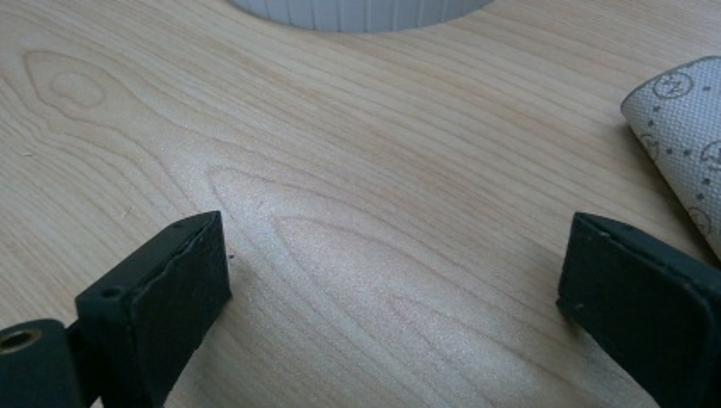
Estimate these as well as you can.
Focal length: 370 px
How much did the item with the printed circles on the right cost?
I can't tell its price from the photo.
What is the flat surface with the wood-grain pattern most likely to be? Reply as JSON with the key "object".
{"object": "table"}
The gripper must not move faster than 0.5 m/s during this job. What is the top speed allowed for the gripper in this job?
The gripper's top allowed speed is 0.5 m/s.
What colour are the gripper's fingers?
Black
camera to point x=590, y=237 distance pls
7.5 cm
